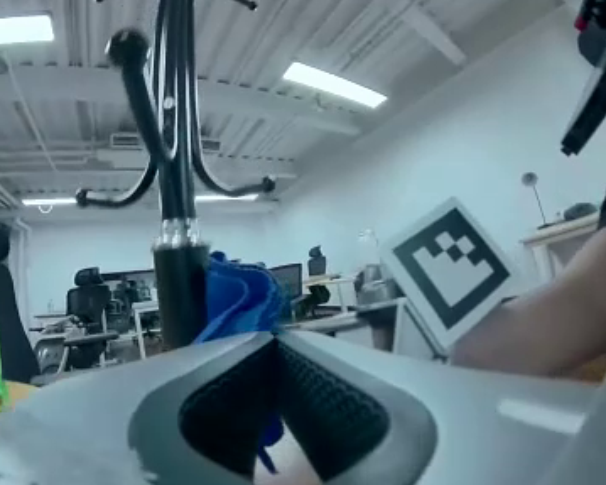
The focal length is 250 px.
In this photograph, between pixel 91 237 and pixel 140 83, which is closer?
pixel 140 83

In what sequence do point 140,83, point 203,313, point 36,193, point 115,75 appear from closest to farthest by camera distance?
point 140,83 → point 203,313 → point 115,75 → point 36,193

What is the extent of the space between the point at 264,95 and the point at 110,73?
1677 millimetres

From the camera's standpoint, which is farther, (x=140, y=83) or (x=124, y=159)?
(x=124, y=159)

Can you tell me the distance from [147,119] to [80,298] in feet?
9.39

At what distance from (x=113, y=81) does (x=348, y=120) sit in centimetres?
302.1

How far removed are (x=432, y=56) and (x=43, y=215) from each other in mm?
6580

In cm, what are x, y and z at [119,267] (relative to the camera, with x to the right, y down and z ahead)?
(-339.9, 57.1, 406.3)

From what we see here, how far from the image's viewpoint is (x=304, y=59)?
2276mm

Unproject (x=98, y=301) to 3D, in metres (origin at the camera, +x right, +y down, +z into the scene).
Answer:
(-1.946, 0.641, 2.016)

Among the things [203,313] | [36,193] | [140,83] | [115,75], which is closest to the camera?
[140,83]

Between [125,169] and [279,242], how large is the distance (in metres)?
3.43

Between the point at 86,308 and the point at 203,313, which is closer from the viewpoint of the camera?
the point at 203,313

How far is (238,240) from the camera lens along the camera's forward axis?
17.407 ft

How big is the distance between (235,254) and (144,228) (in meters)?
1.95

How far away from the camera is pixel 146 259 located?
4.36 meters

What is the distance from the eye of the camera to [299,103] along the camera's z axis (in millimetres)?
2933

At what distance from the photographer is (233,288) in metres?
0.15

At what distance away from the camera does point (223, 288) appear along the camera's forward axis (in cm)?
15.0

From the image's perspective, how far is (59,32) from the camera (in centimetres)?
104.8

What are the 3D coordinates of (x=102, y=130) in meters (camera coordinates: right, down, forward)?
(-2.490, -1.340, 2.387)

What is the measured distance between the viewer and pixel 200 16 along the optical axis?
145.7cm

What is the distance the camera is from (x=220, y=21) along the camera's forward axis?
157.0 cm
